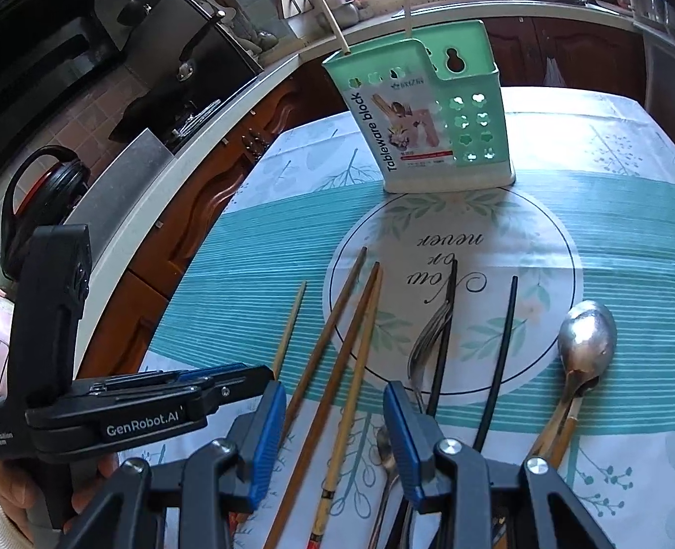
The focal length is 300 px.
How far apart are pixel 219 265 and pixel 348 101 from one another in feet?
0.785

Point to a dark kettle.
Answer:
(45, 192)

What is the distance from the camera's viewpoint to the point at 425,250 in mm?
228

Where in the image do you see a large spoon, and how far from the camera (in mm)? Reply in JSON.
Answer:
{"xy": [583, 340], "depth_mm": 124}

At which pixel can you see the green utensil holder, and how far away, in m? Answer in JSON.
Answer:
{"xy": [428, 118], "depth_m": 0.206}

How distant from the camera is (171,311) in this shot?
346 millimetres

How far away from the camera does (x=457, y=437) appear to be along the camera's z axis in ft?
0.458

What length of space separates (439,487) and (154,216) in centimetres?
49.9

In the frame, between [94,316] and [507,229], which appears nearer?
[507,229]

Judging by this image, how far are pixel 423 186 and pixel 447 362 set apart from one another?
0.164 m

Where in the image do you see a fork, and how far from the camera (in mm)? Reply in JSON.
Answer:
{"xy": [428, 340], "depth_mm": 183}

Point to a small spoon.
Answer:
(386,444)

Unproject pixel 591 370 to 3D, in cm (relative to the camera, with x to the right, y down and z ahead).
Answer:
(13.6, 4.5, 11.2)

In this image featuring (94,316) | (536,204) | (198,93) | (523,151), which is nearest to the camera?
(536,204)

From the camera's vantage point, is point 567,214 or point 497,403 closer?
point 497,403

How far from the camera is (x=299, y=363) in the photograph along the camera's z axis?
0.709ft

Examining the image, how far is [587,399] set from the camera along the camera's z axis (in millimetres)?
115

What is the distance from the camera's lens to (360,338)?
0.207m

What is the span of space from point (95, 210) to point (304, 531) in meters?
0.513

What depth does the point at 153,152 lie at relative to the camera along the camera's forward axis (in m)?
0.455

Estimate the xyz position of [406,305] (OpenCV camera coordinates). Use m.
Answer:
(0.048, 0.021, 0.207)

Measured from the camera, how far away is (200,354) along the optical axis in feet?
0.891
